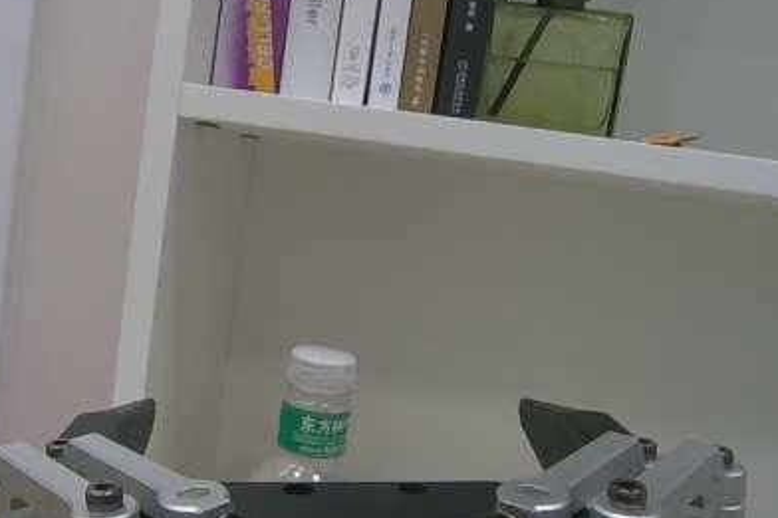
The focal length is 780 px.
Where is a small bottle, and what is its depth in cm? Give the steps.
Location: (320, 374)
Endpoints: (281, 410), (347, 431)
Apparent size = sqrt((347 - 281)^2 + (431 - 410)^2) = 69 px
Real size ≈ 4.0 cm
Depth = focal length * real size / apparent size = 780 * 4.0 / 69 = 45.2 cm
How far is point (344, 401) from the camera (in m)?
0.446
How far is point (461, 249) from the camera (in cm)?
64.0
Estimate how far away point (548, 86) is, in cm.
50.1
